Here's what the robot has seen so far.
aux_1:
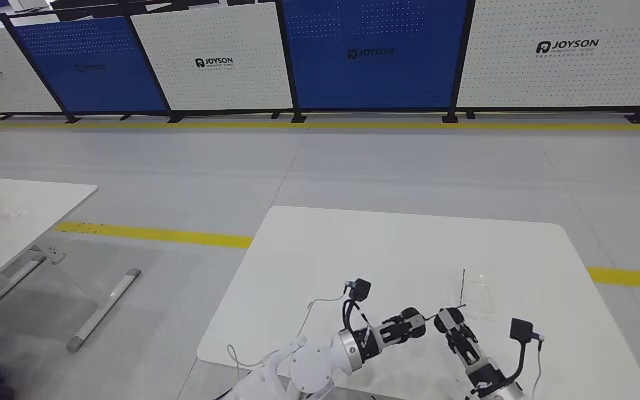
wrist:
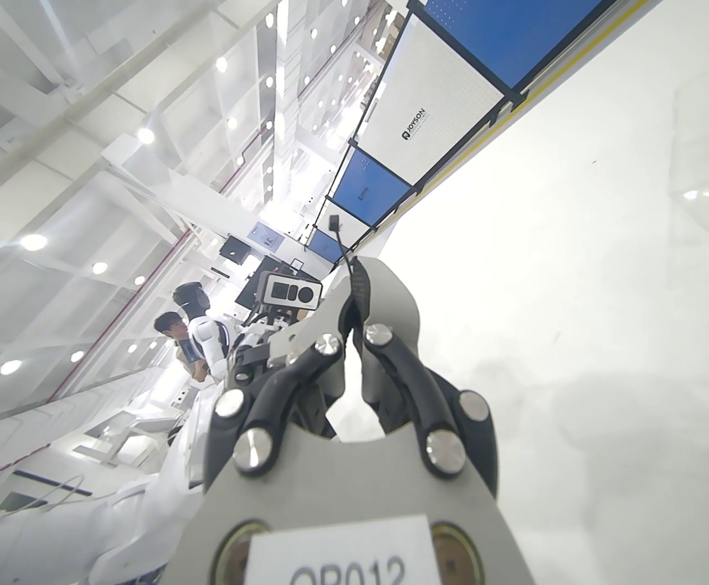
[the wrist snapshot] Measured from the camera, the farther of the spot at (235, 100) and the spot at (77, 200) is the spot at (235, 100).
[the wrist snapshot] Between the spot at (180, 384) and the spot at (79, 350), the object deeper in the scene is the spot at (180, 384).
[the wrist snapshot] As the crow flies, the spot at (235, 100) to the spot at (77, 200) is 415 cm.
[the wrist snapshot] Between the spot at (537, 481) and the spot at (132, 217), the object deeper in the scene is the spot at (132, 217).
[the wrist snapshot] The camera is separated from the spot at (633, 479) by 11 cm.
